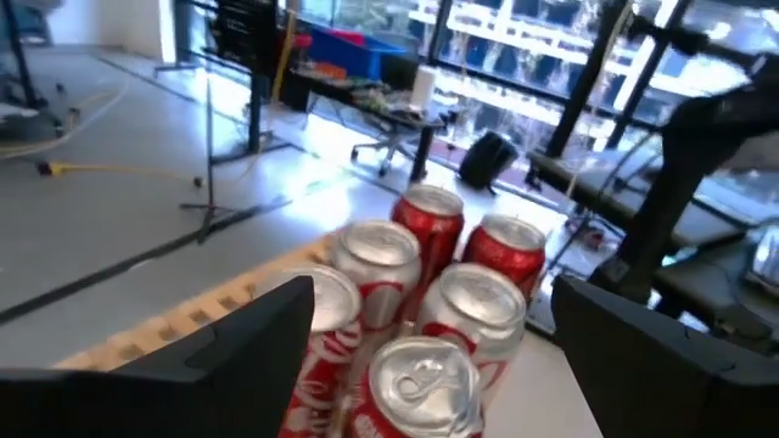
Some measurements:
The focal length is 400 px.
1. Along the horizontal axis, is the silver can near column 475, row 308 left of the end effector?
no
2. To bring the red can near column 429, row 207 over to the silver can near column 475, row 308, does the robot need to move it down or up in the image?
down
